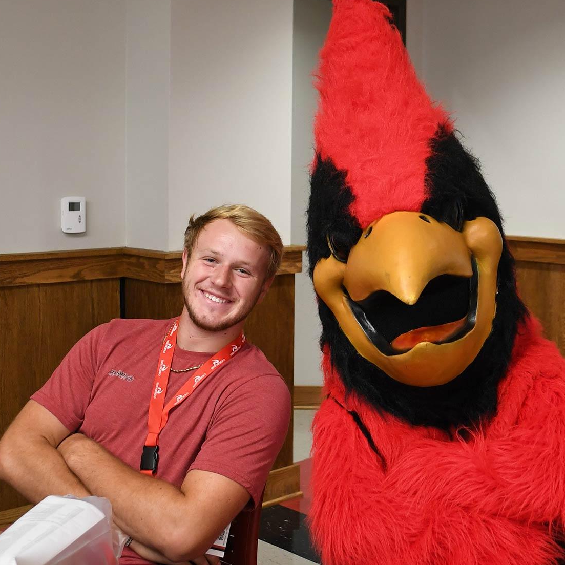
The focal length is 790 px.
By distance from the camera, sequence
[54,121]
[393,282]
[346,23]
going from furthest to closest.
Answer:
[54,121], [346,23], [393,282]

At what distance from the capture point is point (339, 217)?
54.6 inches

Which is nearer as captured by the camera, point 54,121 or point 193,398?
point 193,398

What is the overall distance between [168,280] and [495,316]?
5.08 ft

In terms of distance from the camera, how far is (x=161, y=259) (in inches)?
107

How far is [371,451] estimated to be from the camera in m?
1.36

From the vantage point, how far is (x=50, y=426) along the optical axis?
5.17ft

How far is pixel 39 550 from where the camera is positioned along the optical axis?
94cm

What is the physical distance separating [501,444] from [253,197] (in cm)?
180

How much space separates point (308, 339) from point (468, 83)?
1624 mm

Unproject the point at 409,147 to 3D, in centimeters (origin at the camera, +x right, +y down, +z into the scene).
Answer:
(22, -23, 137)

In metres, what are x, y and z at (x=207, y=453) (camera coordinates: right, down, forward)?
(-0.13, 0.30, 1.39)

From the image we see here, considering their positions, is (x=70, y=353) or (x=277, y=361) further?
(x=277, y=361)

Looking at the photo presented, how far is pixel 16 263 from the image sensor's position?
102 inches

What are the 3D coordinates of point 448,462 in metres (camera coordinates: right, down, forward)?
(0.27, 0.29, 1.27)

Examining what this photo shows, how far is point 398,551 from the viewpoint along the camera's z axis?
124 centimetres

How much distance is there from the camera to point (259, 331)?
2966mm

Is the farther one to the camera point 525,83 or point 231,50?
point 525,83

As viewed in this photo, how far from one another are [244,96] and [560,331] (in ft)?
5.88

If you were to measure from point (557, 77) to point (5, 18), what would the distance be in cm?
230

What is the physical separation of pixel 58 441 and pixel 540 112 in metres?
2.76

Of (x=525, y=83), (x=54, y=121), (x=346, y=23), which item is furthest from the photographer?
(x=525, y=83)

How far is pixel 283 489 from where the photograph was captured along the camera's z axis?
3108mm
